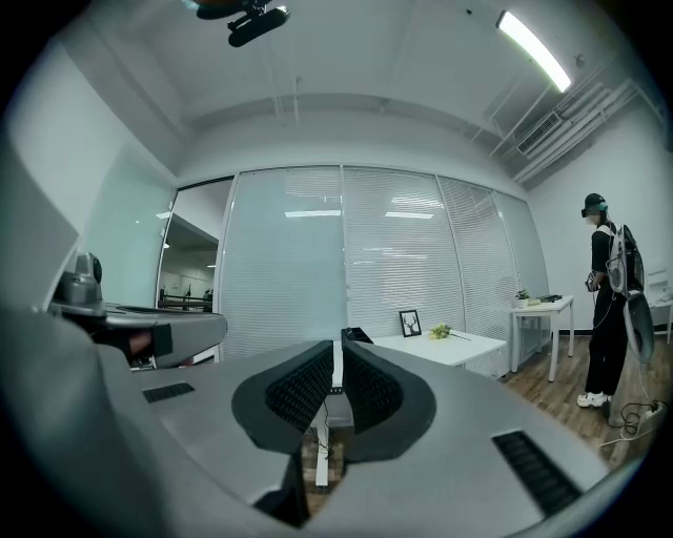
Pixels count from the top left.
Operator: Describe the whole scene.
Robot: A wide fisheye view shows a white office-like room with glass partitions, closed blinds and a wood-look floor. A dark gripper and grey robot parts fill the foreground, with a white table holding a framed picture and yellow flowers beyond them. On the right, a person in dark clothes and a headset stands near another white table.
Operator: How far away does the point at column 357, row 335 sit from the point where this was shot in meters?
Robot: The depth is 0.90 meters.
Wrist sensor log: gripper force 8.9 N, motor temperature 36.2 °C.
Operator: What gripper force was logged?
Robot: The logged gripper force was 8.9 N.
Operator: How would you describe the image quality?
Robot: Strong fisheye distortion with dark corners
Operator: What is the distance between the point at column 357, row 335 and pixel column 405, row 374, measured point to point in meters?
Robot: 0.92 meters or so.
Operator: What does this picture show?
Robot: It shows a robot gripper's view of a white room with glass partitions, white tables and a person wearing a headset and a backpack-like device.
